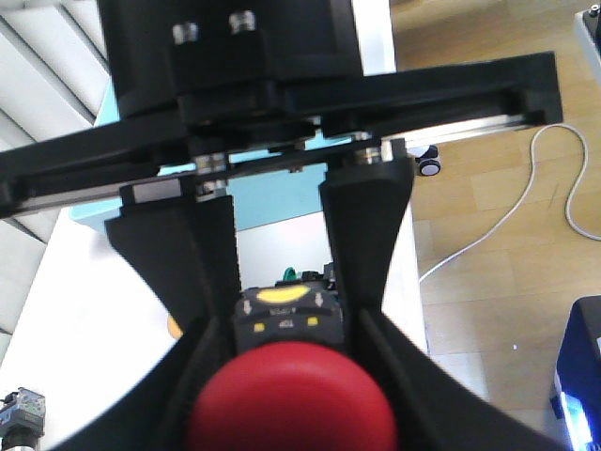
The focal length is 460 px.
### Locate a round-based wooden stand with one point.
This image doesn't seem to have a round-based wooden stand in it.

### Point to a turquoise box, then give the depth in cm.
x=283, y=197, 45.1 cm

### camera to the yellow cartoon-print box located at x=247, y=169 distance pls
I'd need a view that shows the yellow cartoon-print box, and this one doesn't.

